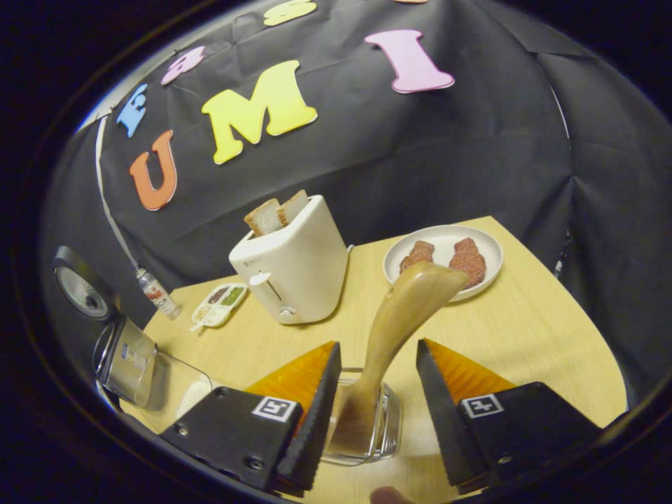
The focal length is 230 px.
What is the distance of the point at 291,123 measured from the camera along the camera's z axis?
508 millimetres

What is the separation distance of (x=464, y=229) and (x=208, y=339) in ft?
1.939

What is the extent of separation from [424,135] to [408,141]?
4.6 cm

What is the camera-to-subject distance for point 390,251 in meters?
0.395

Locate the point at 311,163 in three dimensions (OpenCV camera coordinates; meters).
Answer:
(-0.073, -0.263, 0.548)

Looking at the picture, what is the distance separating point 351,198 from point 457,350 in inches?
18.82

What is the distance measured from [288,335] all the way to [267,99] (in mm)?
680

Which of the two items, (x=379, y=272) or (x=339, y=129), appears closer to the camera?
(x=379, y=272)

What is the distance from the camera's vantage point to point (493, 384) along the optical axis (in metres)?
0.067

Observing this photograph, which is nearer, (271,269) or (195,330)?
(271,269)

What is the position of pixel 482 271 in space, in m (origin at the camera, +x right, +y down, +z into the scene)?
(0.209, 0.031, 0.271)

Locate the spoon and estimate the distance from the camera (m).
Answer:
(393,330), 0.106 m

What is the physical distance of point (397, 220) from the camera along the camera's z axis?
1.896ft

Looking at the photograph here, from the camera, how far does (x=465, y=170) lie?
0.475m

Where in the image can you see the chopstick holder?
(381, 430)

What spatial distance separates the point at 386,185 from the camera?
0.540 m

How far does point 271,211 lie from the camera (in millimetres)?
402

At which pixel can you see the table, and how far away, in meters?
[531,330], 0.169 meters

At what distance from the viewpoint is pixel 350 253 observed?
1.660 feet

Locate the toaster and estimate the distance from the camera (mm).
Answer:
(292, 266), 295 mm

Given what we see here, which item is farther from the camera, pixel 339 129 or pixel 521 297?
pixel 339 129
